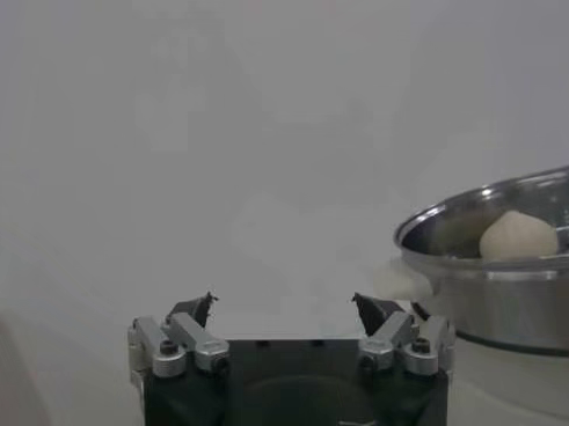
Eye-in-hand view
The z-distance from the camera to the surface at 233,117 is 0.628 meters.
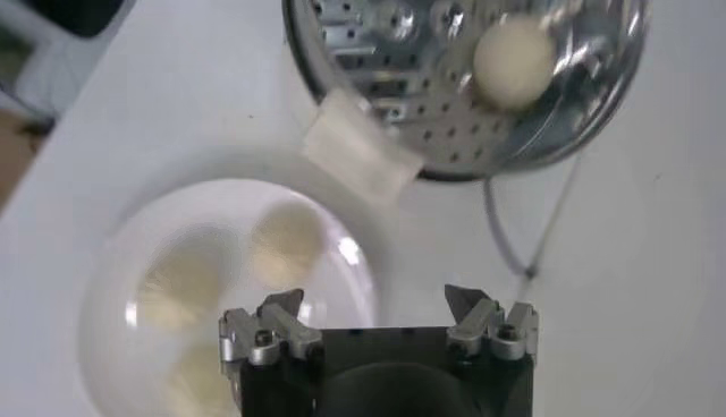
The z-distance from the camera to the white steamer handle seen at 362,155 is 0.272 meters.
